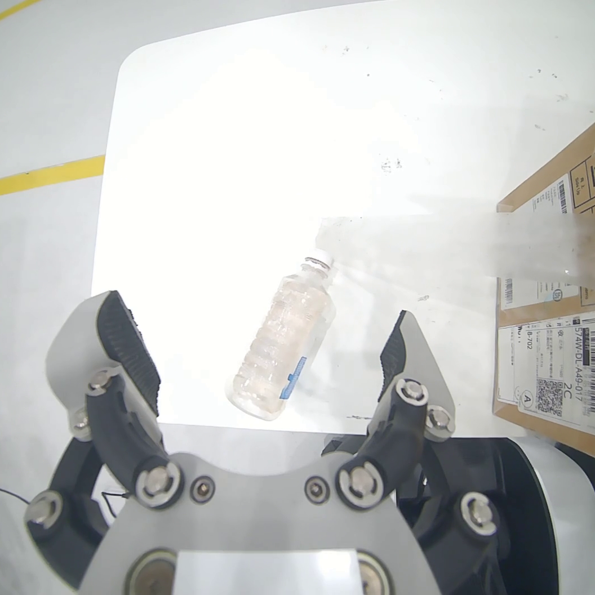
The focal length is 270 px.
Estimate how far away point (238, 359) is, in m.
0.328
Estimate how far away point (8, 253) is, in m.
1.179
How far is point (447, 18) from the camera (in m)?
0.336
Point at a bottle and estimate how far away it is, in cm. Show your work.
Pixel: (298, 319)
Endpoints: (250, 414), (329, 255)
Span in the image = √((329 − 250)² + (414 − 255)²) = 178 px
True span ≈ 18.0 cm
Depth = focal length × true span / span in the image = 270 × 18.0 / 178 = 27.3 cm
